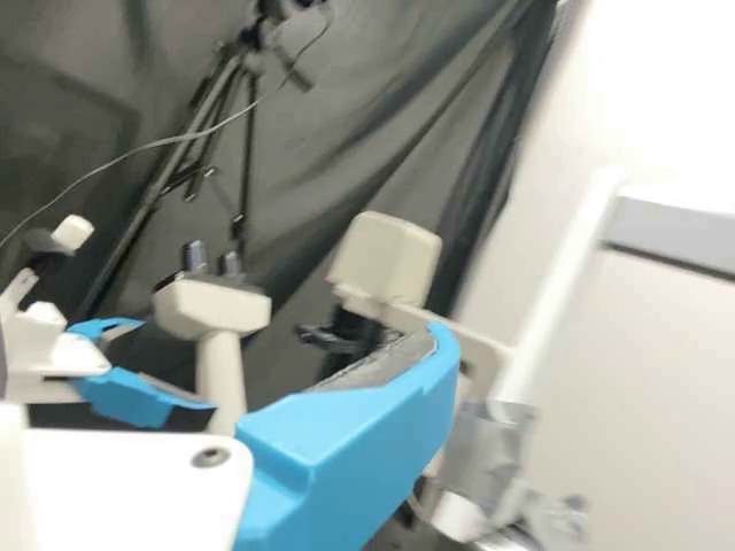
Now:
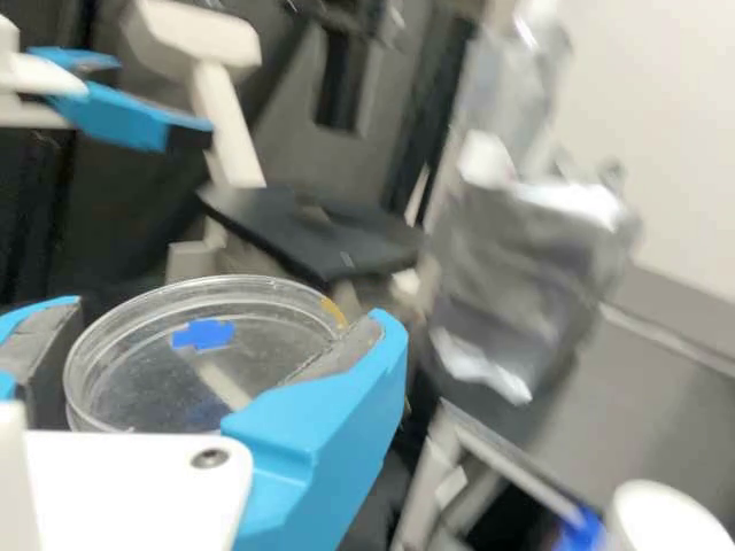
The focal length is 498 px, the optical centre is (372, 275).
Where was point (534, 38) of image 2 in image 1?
[508, 417]
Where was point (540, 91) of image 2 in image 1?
[513, 458]
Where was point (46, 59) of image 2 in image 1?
[81, 336]
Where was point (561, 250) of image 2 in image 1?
out of view
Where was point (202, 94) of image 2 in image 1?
[212, 360]
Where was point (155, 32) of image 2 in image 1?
[183, 309]
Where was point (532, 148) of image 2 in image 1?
[507, 502]
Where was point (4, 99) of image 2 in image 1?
[32, 382]
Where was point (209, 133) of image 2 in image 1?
[211, 410]
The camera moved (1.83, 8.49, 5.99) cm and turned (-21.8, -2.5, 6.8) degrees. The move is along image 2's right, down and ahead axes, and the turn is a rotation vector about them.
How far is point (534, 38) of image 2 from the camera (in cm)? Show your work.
Same point in image 1: (508, 417)
Lens distortion: small
Without the rotation = (508, 417) rotated by (21.8, 2.5, -6.8) degrees = (532, 207)
Shift in y = 207 - 38 = 169 px
Pixels from centre = 207 - 275 = -68 px
Depth = (focal length * move down - pixels from centre * move ahead) / shift = (498 * 8.49 - (-68) * 5.99) / 169 = (4228.02 - (-407.32)) / 169 = 4635.34 / 169 = 27.4 cm
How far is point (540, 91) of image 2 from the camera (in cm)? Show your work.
Same point in image 1: (513, 458)
Lens distortion: small
Without the rotation = (513, 458) rotated by (21.8, 2.5, -6.8) degrees = (537, 244)
Shift in y = 244 - 91 = 153 px
Pixels from centre = 244 - 275 = -31 px
Depth = (focal length * move down - pixels from centre * move ahead) / shift = (498 * 8.49 - (-31) * 5.99) / 153 = (4228.02 - (-185.69)) / 153 = 4413.71 / 153 = 28.8 cm
